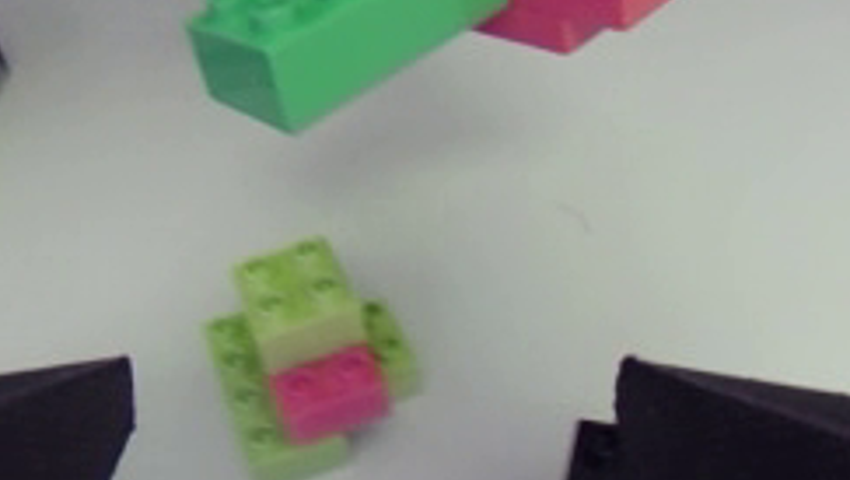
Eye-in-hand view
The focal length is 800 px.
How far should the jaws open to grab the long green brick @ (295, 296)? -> 3.0 cm
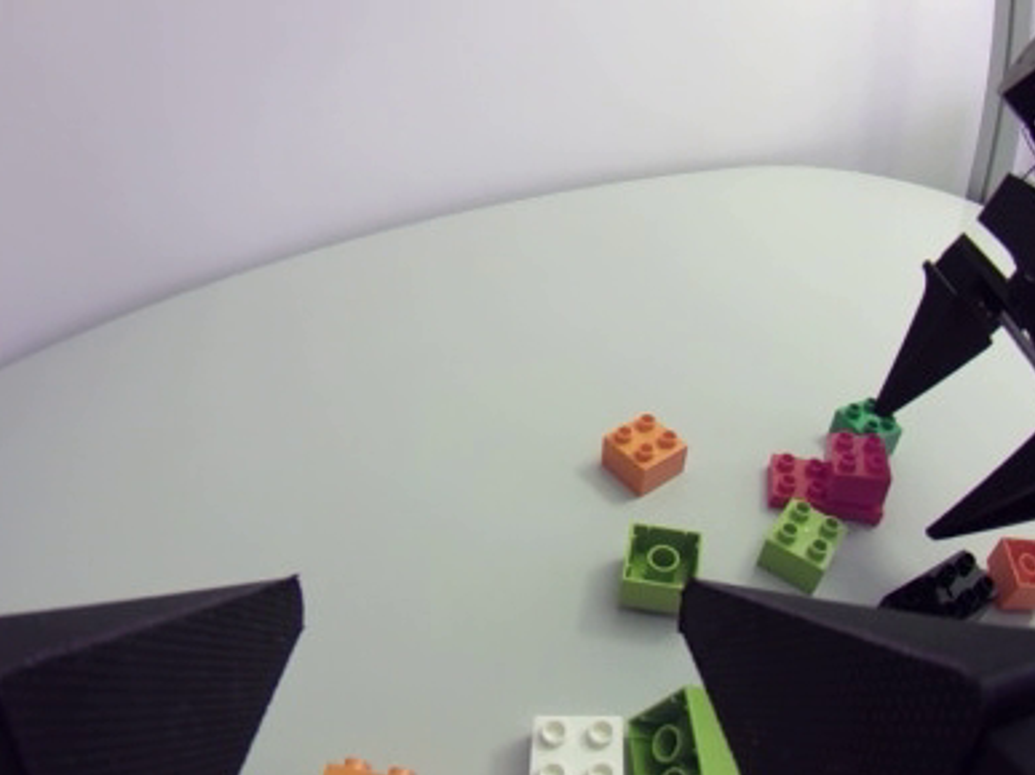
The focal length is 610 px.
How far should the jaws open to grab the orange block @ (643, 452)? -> 3.5 cm
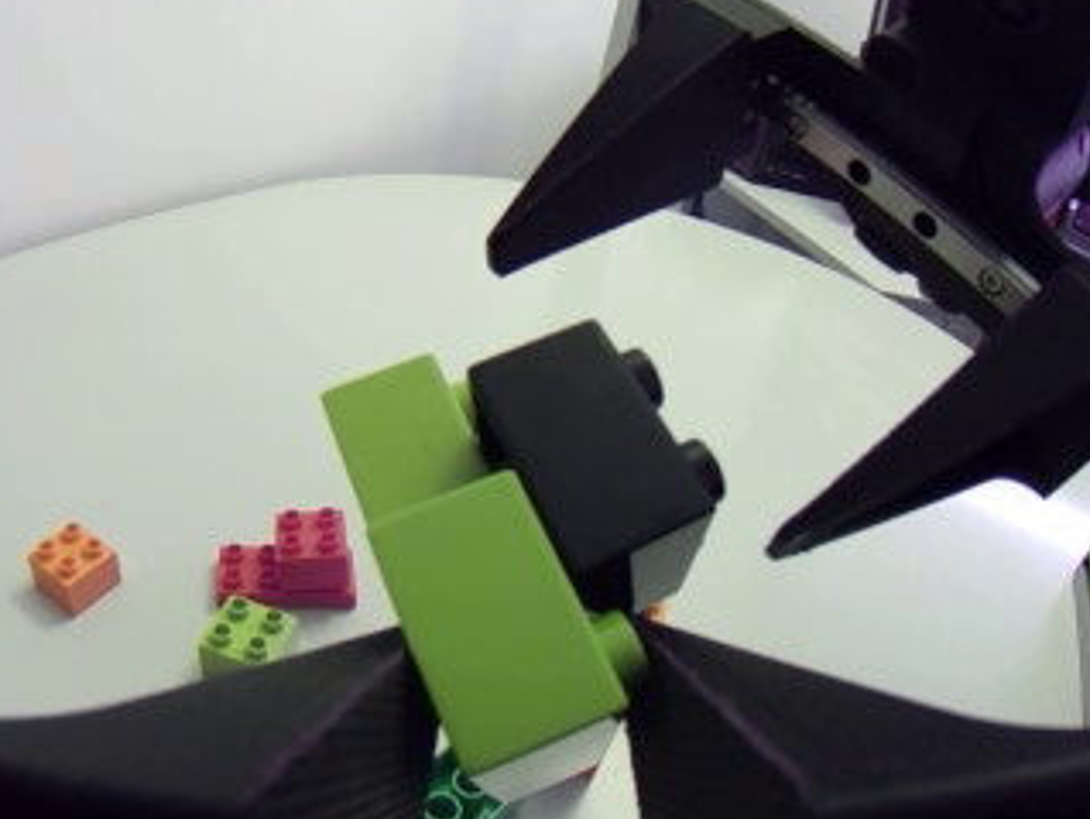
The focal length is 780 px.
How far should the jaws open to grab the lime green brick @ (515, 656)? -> 1.9 cm
